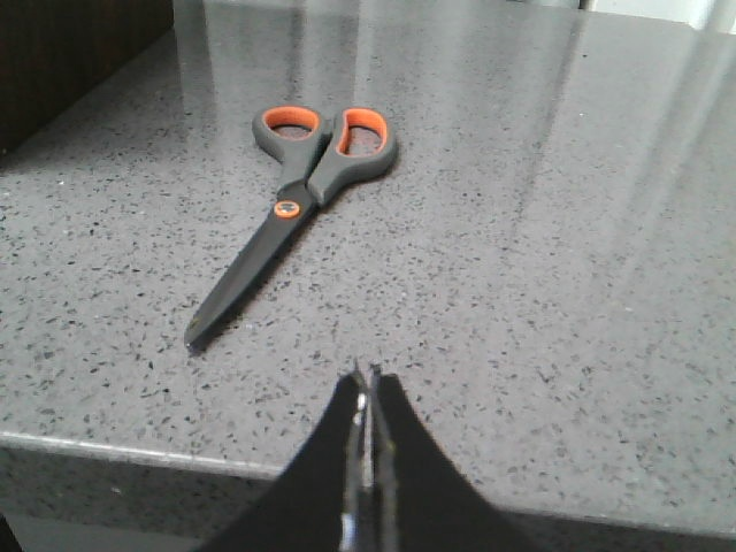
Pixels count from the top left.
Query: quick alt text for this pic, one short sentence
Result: A pair of scissors with grey and orange handles lies on a speckled grey surface.
Query: Is the scissors @ [293, 207] less than 14 centimetres from the camera? Answer yes or no.
Result: No.
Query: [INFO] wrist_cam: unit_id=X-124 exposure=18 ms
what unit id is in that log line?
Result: X-124
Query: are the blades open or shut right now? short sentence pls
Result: The blades are shut.
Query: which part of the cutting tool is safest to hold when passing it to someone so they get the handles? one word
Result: Blades
Query: Is the gap between the camera and the spot at pixel [407, 108] smaller than 80 centimetres? Answer yes or no.
Result: Yes.
